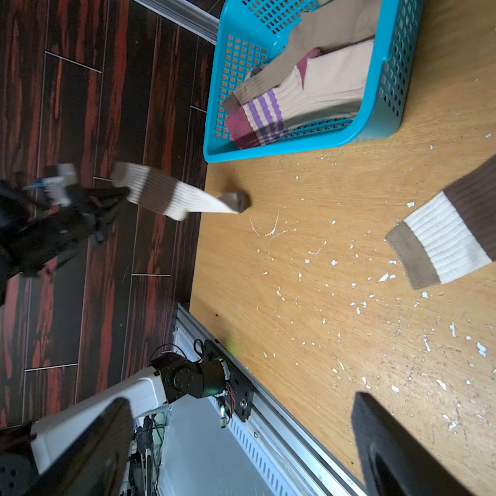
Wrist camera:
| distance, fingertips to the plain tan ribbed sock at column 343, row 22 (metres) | 0.430 |
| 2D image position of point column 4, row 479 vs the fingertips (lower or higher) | lower |
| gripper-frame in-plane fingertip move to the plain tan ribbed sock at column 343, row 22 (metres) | right: 0.133; up: 0.169 |
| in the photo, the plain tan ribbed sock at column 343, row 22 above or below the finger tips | above |
